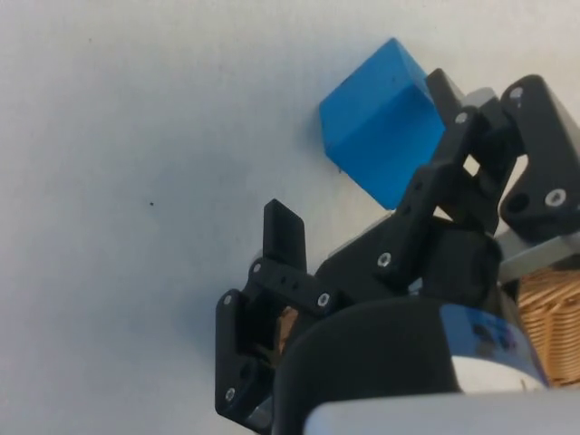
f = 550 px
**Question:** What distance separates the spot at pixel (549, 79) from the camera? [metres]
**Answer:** 0.281

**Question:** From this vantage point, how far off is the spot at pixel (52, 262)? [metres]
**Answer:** 0.359

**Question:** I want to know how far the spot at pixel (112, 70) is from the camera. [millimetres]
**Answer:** 278

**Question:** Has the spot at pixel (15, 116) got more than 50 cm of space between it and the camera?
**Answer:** no

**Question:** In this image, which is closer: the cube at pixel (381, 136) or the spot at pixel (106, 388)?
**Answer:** cube at pixel (381, 136)

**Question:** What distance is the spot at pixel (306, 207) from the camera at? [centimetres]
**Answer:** 33.2

